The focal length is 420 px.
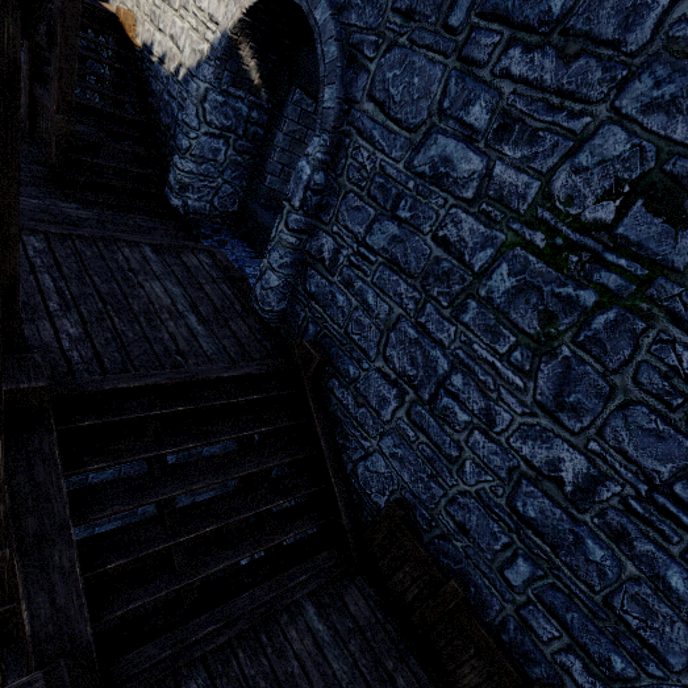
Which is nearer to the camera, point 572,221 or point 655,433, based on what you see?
point 655,433

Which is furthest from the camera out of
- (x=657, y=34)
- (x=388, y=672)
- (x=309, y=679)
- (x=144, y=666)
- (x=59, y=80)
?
(x=59, y=80)

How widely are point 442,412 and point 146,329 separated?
344 centimetres

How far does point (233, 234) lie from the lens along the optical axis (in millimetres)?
8318

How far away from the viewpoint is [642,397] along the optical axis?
2942 mm

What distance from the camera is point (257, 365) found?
5163mm

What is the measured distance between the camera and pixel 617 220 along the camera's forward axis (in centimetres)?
304

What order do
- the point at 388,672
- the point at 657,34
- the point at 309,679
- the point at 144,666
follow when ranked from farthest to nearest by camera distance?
the point at 388,672, the point at 309,679, the point at 144,666, the point at 657,34

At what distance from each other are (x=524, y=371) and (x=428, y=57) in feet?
9.95

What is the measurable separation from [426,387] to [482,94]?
263 centimetres

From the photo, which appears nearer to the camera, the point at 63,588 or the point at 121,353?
the point at 63,588

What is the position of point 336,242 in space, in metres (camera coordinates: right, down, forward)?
(-0.09, -1.18, 5.10)

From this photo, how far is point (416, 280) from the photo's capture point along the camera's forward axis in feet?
14.1

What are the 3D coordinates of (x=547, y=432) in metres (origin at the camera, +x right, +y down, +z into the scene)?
(1.68, 0.73, 3.41)

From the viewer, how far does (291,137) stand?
7.36 m

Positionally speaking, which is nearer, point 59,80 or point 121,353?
point 121,353

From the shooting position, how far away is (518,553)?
3606 mm

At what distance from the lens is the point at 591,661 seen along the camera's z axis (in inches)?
126

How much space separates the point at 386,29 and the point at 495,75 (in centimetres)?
147

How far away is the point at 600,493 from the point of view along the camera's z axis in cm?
314

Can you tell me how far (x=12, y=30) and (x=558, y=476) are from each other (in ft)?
14.7

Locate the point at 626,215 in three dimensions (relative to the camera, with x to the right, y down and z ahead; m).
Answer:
(1.97, -0.89, 3.00)

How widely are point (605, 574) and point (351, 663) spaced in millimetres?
2488
